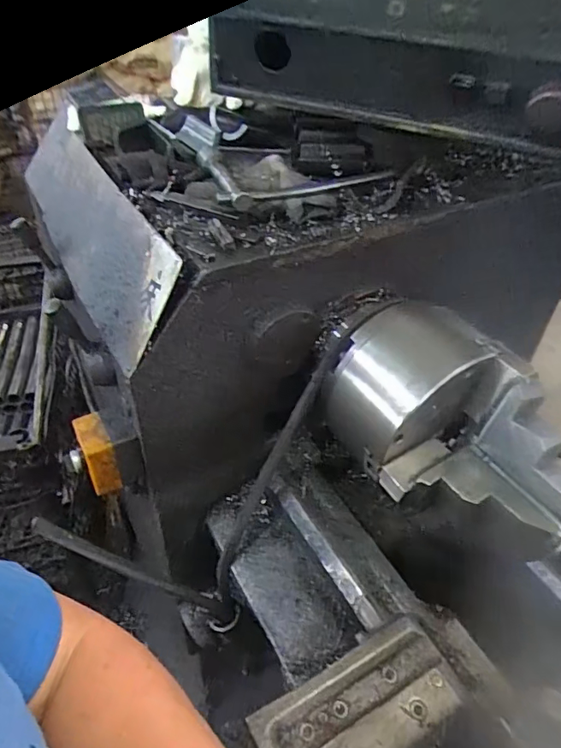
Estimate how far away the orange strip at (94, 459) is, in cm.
64.8
